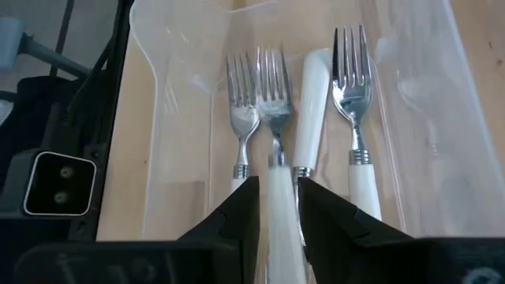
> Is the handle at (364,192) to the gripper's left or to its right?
right
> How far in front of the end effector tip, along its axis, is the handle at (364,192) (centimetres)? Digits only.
2.5
